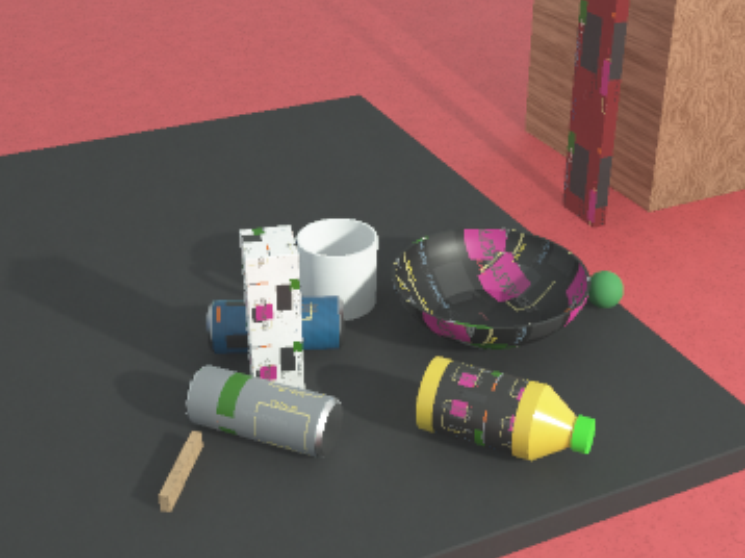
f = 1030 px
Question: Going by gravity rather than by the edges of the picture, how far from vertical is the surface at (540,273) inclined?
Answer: 43°.

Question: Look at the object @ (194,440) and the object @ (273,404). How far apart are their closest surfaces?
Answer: 1.1cm.

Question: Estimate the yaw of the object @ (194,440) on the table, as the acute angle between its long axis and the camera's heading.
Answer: 10°.

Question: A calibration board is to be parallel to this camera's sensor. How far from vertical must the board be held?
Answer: 31°.

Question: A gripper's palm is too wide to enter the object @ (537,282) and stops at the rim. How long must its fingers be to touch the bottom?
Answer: 5.3cm.

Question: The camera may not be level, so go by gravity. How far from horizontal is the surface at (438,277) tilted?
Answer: 42°.

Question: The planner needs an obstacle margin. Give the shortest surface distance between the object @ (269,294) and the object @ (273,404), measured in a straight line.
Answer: 0.7cm.

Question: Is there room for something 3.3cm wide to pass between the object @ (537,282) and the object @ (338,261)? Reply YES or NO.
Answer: NO.

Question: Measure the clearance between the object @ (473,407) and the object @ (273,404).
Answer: 6.4cm.

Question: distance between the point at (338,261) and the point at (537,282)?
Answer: 22.3cm.

